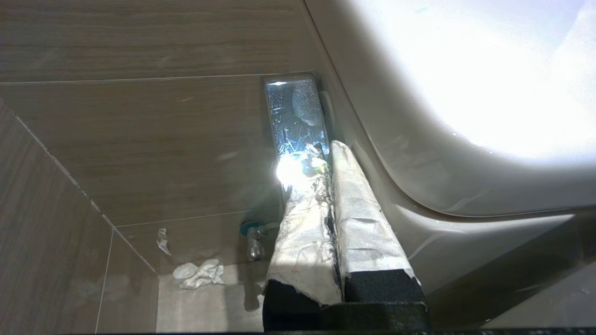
Give the depth of pixel x=114, y=249 relative to the camera. Use inches.
21.5
Work out whether pixel x=147, y=297 or pixel x=139, y=164 is the more distant one.
pixel x=147, y=297
Could you work out the distance between pixel x=114, y=249 and pixel x=139, y=164, in inches?
7.9
Does pixel x=90, y=200 fall at a range of less than 30 inches from the camera?
Yes
need distance pixel x=99, y=112 to pixel x=59, y=177
Use inches.
5.0
Can you tell how far pixel x=59, y=177 is from the camera, in inches?
16.1
Kindly provide the distance between pixel x=90, y=200 and pixel x=147, y=297. Use inches.
11.2
